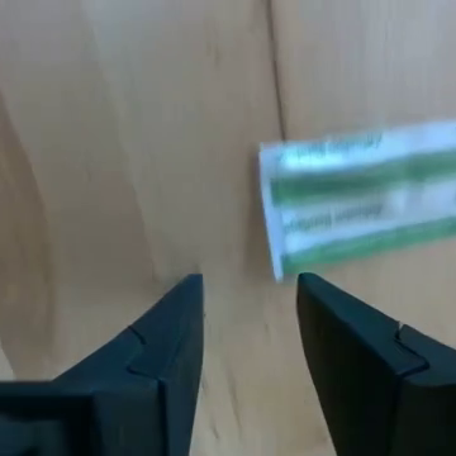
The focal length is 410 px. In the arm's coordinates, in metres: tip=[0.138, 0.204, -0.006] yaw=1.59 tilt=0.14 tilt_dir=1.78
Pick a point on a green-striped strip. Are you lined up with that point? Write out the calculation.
Green-striped strip: pixel (427, 166)
Going straight down, the gripper lands at: (255, 284)
Offset right in the picture ≈ 0.048 m
Offset up in the picture ≈ 0.031 m
Picture right, in the arm's axes = (cos(yaw), sin(yaw)) = (cos(1.59), sin(1.59)) = (-0.019, 1.000)
Picture up, in the arm's axes = (-sin(yaw), cos(yaw)) = (-1.000, -0.019)
Move = offset right × picture right + offset up × picture up = 0.048 × (-0.019, 1.000) + 0.031 × (-1.000, -0.019) = (-0.032, 0.047) m
Target = tip + move = (0.138, 0.204) + (-0.032, 0.047) = (0.106, 0.251) m
Length of the move = √((-0.032)² + 0.047²) = 0.057 m
Lined up (within 0.02 m)? 0.057 ≥ 0.02, so no
